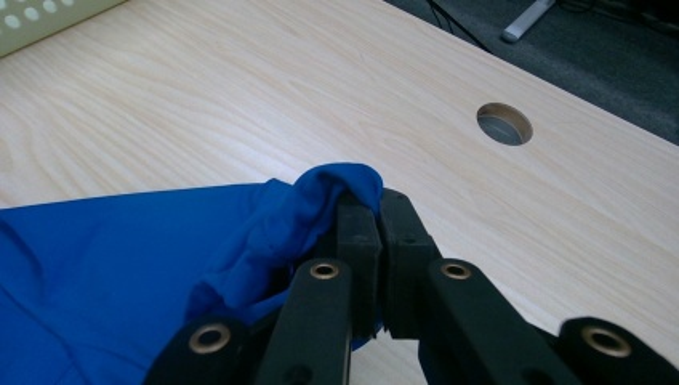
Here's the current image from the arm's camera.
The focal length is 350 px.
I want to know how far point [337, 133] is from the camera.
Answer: Approx. 28 centimetres
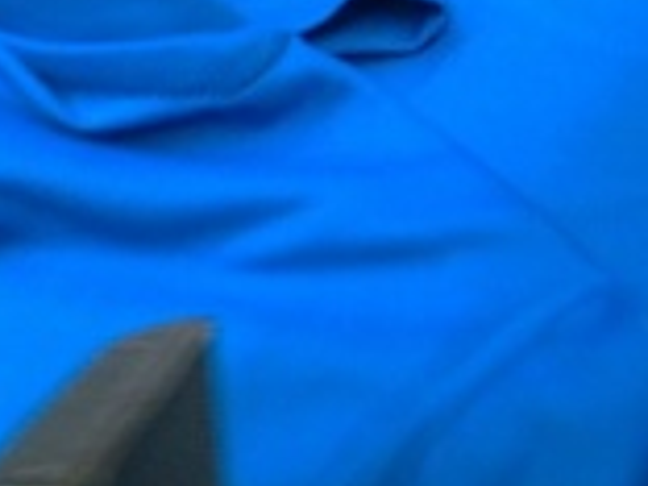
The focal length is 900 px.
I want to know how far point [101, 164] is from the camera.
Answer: Approx. 17 centimetres
